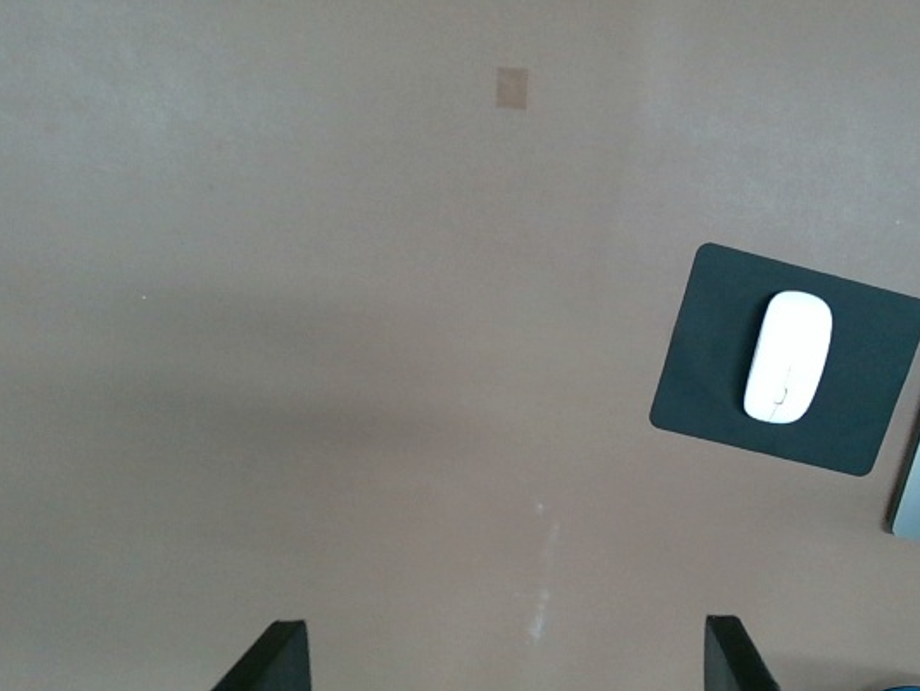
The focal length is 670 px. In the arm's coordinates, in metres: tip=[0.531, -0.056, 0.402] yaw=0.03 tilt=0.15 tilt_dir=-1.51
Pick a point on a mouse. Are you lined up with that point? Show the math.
Mouse: at (794, 335)
Going straight down, the gripper lands at: (537, 337)
Error right in the image ≈ 0.211 m
Error up in the image ≈ 0.001 m
Image right, in the arm's axes = (cos(yaw), sin(yaw)) = (cos(0.03), sin(0.03)) = (1.000, 0.030)
Image up, in the arm's axes = (-sin(yaw), cos(yaw)) = (-0.030, 1.000)
Move = error right × image right + error up × image up = 0.211 × (1.000, 0.030) + 0.001 × (-0.030, 1.000) = (0.211, 0.007) m
New position = tip + move = (0.531, -0.056) + (0.211, 0.007) = (0.742, -0.049) m
Distance to move = √(0.211² + 0.007²) = 0.211 m
Lined up (within 0.02 m)? 0.211 ≥ 0.02, so no
